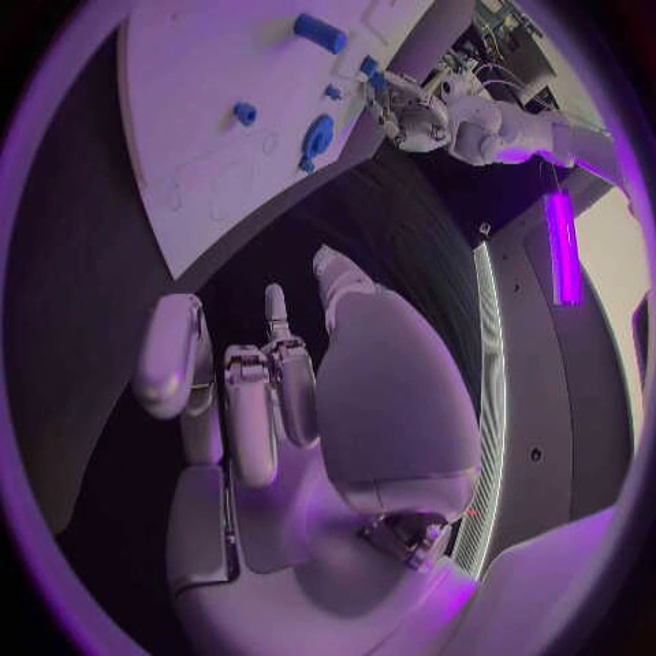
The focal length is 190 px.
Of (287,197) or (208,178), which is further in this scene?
(287,197)

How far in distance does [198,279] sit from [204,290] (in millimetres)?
25

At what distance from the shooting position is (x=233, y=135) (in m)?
0.116

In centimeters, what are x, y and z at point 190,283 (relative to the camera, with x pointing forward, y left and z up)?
(21.6, 18.5, 4.9)

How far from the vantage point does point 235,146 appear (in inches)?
5.04

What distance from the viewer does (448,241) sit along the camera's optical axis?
1573mm

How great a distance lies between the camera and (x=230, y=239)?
25.3 cm

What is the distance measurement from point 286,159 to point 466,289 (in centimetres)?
194.3

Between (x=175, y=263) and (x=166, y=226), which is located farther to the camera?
(x=175, y=263)

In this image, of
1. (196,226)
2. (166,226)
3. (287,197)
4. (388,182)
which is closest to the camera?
(166,226)

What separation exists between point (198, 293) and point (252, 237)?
0.129 metres

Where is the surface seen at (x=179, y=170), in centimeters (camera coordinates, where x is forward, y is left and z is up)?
(9.5, 10.9, 9.6)

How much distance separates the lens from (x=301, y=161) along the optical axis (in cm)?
24.6

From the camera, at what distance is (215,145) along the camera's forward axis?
10.8cm

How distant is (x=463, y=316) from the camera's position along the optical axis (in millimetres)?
1301

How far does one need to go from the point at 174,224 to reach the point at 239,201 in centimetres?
9.2

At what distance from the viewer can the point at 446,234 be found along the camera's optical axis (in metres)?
1.592

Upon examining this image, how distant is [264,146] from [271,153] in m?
0.020

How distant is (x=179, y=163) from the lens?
8.8 centimetres

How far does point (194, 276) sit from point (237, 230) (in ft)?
0.284

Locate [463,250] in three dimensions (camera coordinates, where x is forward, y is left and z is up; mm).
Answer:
(1755, -1687, 733)

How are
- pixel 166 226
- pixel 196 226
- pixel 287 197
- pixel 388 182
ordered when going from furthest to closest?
pixel 388 182 → pixel 287 197 → pixel 196 226 → pixel 166 226

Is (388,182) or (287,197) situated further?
(388,182)
